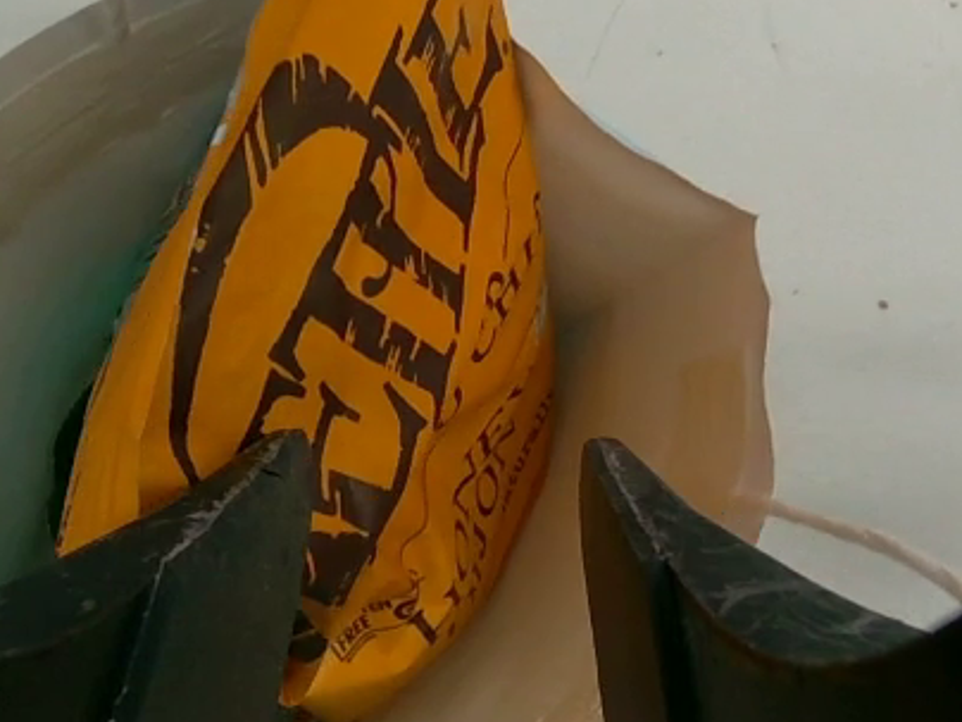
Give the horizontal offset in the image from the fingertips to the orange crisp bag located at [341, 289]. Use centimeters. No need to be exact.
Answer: 2 centimeters to the left.
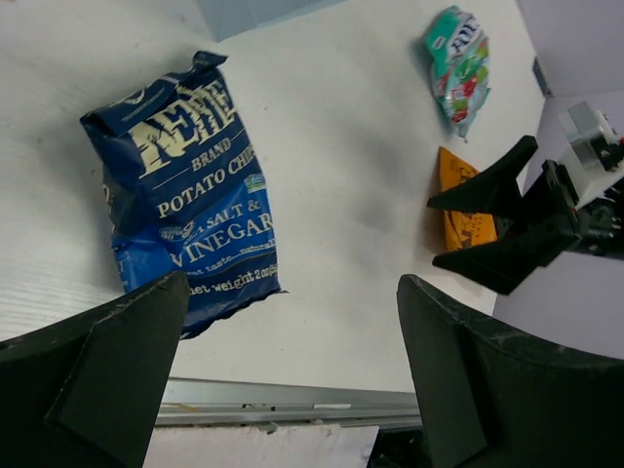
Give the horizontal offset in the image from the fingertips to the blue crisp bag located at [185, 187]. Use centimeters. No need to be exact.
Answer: 7 centimeters to the left.
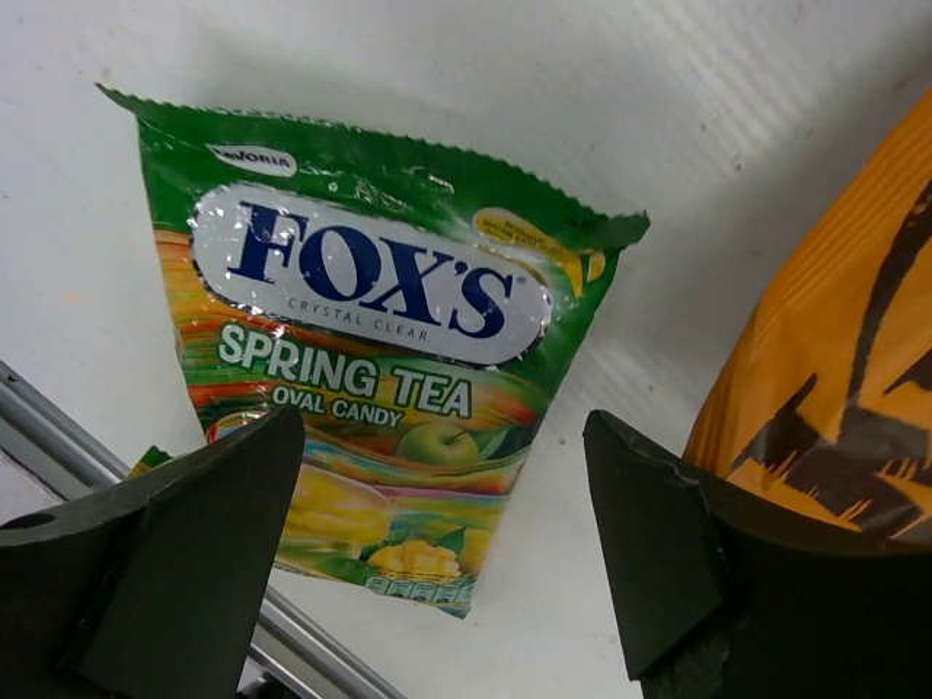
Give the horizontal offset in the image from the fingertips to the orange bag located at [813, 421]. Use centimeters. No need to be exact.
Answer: 8 centimeters to the right.
